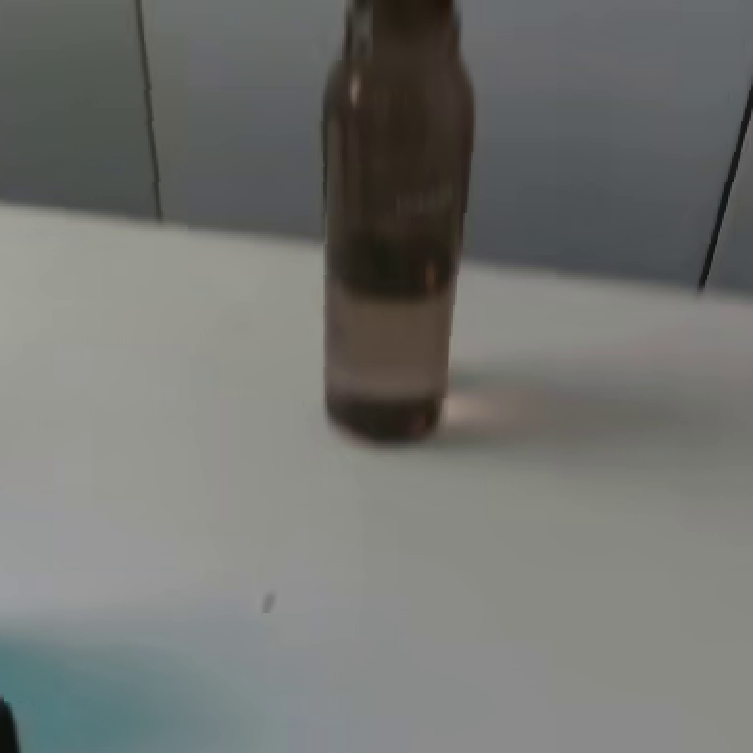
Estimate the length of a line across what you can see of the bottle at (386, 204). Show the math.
Actual span ≈ 6.3 cm
Edge pixels: (323, 204), (465, 204)
Span in pixels = 465 − 323 = 142 px
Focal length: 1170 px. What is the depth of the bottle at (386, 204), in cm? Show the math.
Distance from the camera = focal length × actual span / span in pixels = 1170 × 6.3 / 142 = 51.9 cm
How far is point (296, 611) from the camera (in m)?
0.495
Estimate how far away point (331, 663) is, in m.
0.477
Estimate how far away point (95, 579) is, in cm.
49.5
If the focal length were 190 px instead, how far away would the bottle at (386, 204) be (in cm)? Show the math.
Distance from the camera = focal length × actual span / span in pixels = 190 × 6.3 / 142 = 8.4 cm
